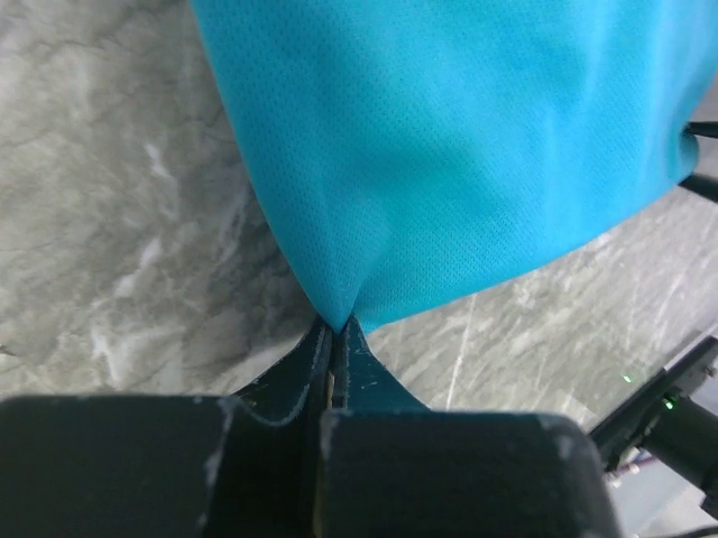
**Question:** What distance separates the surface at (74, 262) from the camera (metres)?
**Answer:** About 0.106 metres

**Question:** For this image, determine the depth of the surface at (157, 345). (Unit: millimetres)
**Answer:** About 127 millimetres

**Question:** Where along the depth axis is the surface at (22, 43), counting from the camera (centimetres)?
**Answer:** About 8.4 centimetres

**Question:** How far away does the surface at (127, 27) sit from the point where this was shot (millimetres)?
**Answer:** About 92 millimetres

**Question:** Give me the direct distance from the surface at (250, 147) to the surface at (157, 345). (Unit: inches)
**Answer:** About 2.5 inches

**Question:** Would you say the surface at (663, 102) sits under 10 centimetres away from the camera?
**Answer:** No

